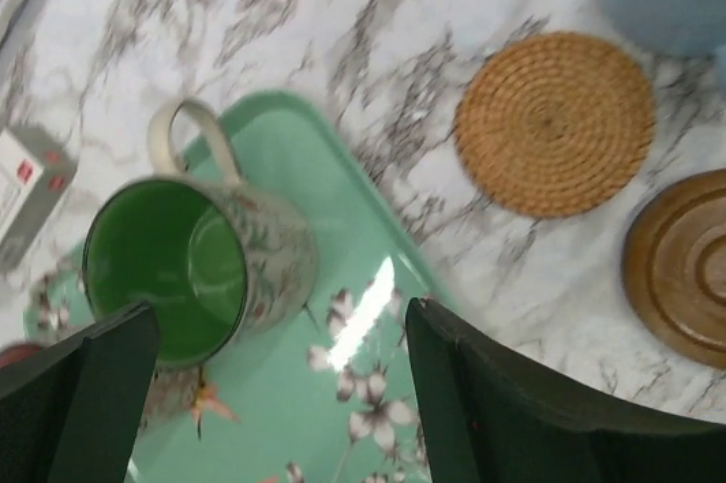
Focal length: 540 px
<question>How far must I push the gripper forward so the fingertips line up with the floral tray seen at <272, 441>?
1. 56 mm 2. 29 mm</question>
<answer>1</answer>
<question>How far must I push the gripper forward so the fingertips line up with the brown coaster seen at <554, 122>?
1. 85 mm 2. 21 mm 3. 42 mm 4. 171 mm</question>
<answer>4</answer>
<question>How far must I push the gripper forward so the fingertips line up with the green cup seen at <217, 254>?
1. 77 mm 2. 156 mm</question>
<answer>2</answer>
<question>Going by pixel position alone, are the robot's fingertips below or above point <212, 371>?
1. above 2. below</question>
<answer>1</answer>
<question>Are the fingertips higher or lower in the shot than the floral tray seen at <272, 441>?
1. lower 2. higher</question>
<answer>2</answer>
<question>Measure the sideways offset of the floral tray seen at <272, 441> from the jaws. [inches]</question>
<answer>left: 0.7 in</answer>
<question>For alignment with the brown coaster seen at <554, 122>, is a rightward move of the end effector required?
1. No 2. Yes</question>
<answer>2</answer>
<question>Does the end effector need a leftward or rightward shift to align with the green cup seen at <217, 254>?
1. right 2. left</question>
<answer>2</answer>
